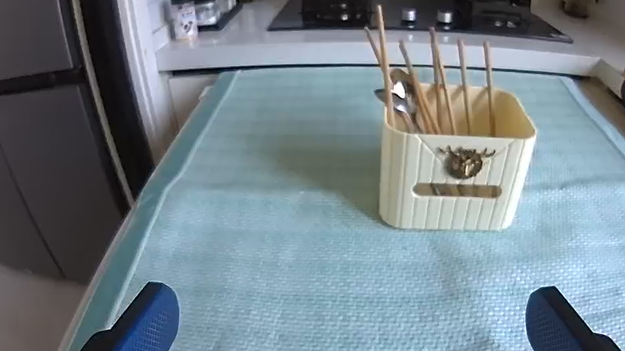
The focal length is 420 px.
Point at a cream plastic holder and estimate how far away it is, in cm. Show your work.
Location: (460, 181)
Edge pixels: (380, 155), (530, 160)
Span in the image = √((530 − 380)² + (160 − 155)²) = 150 px
True span ≈ 15.9 cm
Depth = focal length × true span / span in the image = 420 × 15.9 / 150 = 44.5 cm
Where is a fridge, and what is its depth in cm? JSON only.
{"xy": [10, 32], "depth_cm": 73.8}
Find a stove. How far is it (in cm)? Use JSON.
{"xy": [317, 8], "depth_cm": 102.6}
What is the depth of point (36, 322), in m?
1.11
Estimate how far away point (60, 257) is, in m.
1.17
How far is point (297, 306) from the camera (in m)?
0.39
